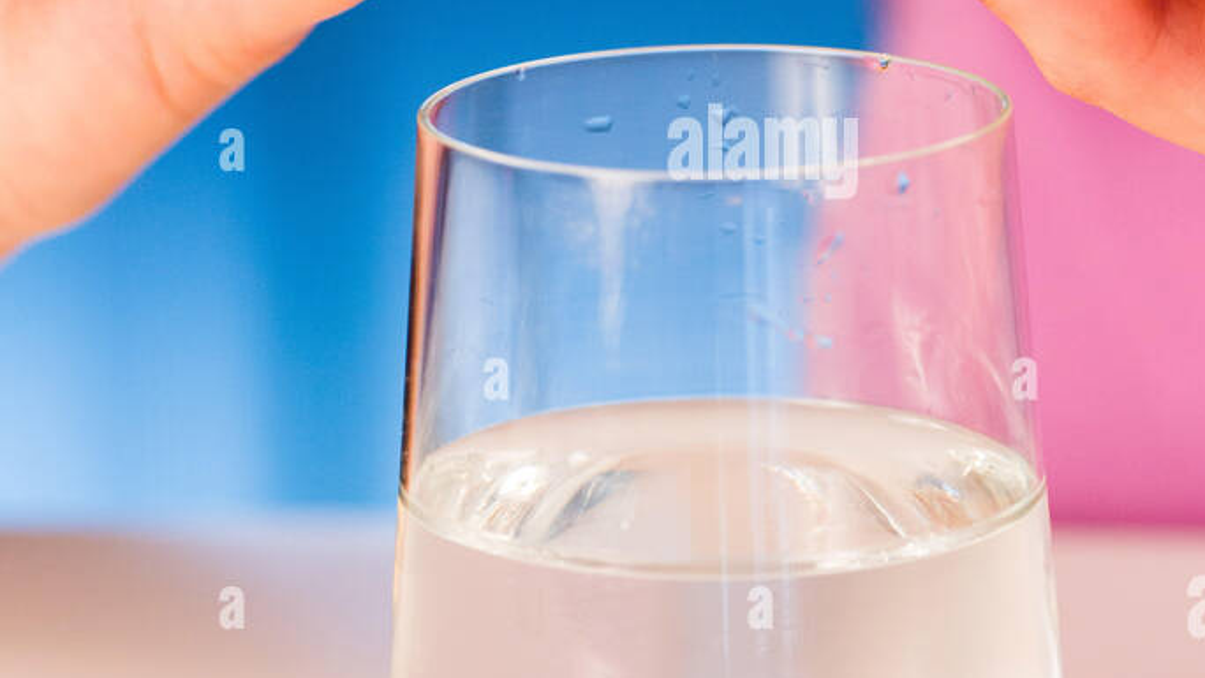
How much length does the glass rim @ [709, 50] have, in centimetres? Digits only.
6

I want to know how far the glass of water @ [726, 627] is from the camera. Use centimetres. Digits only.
38

